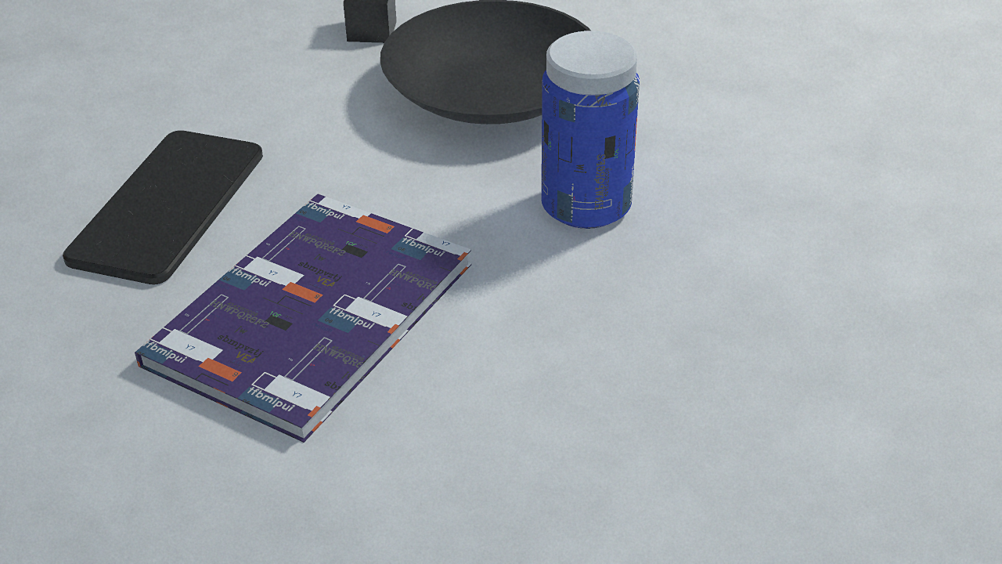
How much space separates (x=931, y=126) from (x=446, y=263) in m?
0.39

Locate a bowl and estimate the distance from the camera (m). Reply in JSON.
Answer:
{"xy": [476, 59], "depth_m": 1.043}

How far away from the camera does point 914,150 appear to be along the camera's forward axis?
947 millimetres

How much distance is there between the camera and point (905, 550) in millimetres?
674

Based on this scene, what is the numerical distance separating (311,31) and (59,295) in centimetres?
35.4

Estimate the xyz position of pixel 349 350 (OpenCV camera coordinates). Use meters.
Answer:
(-0.089, 0.040, 0.775)

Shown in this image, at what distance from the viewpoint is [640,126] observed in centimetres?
97.4

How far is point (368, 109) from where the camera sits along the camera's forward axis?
1.00 meters

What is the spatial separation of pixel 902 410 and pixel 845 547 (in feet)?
0.36

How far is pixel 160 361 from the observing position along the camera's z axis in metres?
0.77

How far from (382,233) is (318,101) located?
19.1cm

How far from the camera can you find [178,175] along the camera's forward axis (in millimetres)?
921

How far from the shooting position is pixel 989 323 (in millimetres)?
805

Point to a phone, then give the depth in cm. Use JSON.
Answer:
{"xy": [163, 207], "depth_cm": 89.2}

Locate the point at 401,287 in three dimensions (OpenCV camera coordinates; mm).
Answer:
(-62, 4, 818)

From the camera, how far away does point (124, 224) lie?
878 mm

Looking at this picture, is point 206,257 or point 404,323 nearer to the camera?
point 404,323
